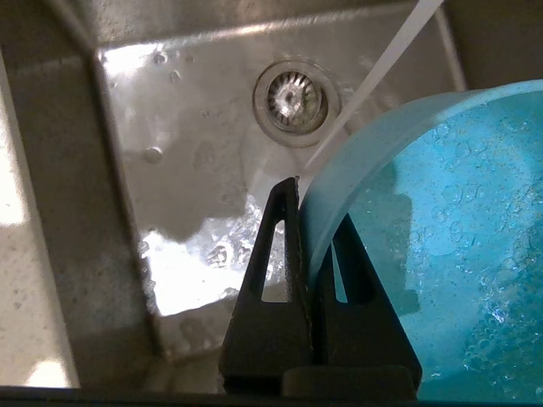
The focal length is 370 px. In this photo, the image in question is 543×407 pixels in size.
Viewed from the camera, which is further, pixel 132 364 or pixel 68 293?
pixel 132 364

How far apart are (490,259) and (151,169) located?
0.364 m

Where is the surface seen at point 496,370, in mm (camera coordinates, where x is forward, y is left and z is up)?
(153, -94, -70)

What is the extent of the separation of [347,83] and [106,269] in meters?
0.365

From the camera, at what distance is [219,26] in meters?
0.446

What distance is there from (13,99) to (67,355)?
160 millimetres

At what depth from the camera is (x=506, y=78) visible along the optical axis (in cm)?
43.6

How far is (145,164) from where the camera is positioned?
431mm

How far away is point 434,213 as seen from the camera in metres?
0.157

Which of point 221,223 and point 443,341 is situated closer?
point 443,341

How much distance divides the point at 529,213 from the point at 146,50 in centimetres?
43.0

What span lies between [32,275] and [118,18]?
298 mm

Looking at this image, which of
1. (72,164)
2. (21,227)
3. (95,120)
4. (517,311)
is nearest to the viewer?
(517,311)

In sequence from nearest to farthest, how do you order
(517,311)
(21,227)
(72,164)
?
1. (517,311)
2. (21,227)
3. (72,164)

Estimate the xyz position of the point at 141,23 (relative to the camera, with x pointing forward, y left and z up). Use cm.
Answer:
(40.3, 14.2, 19.8)

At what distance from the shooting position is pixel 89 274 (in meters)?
0.277

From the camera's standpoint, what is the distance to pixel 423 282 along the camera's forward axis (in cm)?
16.4

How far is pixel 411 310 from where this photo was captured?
0.534ft

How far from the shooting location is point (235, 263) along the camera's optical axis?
17.32 inches

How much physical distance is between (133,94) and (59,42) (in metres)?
0.100

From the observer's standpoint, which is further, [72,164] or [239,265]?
[239,265]

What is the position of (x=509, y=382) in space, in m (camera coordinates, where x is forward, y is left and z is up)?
(0.147, -0.096, -0.072)

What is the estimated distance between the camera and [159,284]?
420 mm
